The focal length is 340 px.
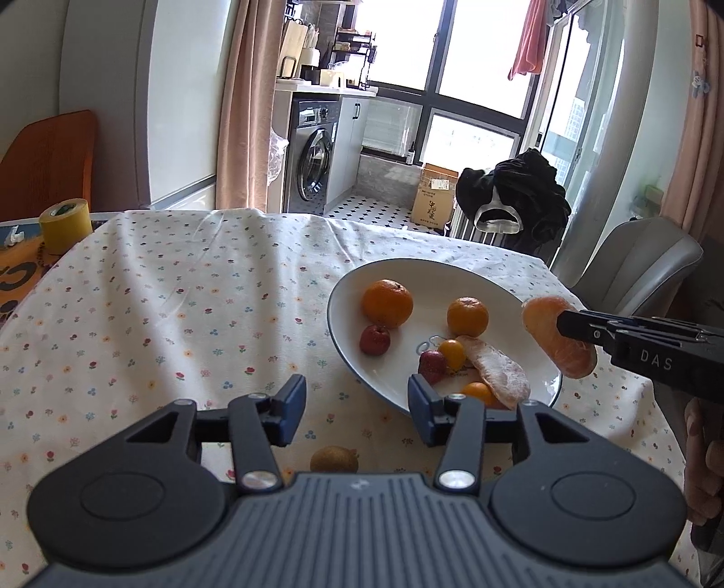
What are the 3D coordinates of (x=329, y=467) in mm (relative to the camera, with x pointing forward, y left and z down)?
(176, 17, 95)

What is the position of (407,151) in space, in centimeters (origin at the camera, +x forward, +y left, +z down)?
(266.7, -42.1, -128.6)

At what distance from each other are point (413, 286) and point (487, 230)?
3.189 feet

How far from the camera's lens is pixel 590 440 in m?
0.06

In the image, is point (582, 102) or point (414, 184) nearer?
point (582, 102)

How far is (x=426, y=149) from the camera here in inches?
103.38

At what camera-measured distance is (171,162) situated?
82.9 centimetres

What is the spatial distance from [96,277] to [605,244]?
143.6 cm

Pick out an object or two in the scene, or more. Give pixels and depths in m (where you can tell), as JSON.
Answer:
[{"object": "brown kiwi", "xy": [334, 459], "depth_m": 0.178}, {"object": "grey chair", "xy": [634, 267], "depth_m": 0.863}, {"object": "white plate", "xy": [337, 317], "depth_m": 0.263}, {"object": "peeled citrus segment", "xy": [493, 371], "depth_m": 0.244}, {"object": "yellow tape roll", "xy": [64, 224]}]

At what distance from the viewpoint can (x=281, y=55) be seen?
4.145 feet

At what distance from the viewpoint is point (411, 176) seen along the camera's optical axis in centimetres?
267.9

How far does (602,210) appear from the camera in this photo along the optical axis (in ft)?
3.30

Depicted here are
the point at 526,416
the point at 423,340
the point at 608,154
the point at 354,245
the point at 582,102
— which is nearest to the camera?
the point at 526,416

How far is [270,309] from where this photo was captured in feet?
0.97

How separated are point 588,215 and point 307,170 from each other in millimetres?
1411

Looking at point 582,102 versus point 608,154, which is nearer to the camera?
point 608,154

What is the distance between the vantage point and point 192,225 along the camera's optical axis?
0.42m

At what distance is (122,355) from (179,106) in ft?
2.88
